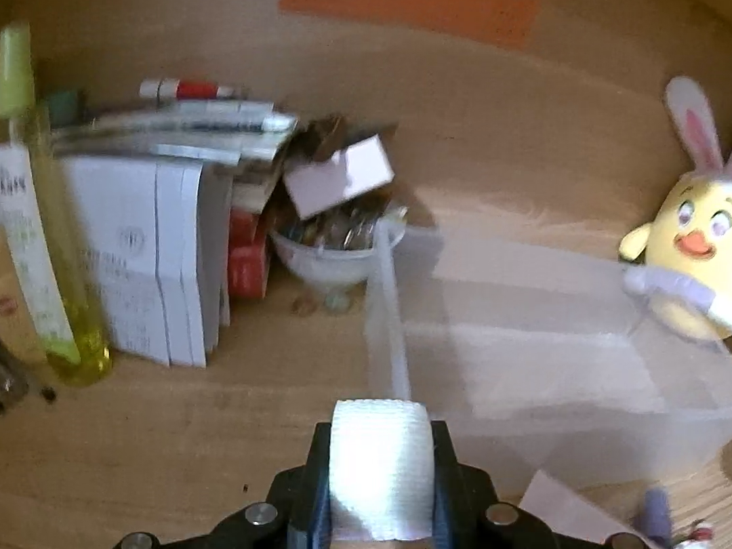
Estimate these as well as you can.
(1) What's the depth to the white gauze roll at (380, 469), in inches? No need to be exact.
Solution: 4 in
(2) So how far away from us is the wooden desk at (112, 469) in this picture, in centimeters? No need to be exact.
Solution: 18 cm
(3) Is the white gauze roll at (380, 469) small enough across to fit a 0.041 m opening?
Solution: yes
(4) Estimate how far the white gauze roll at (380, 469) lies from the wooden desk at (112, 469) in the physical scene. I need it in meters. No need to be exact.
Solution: 0.18 m
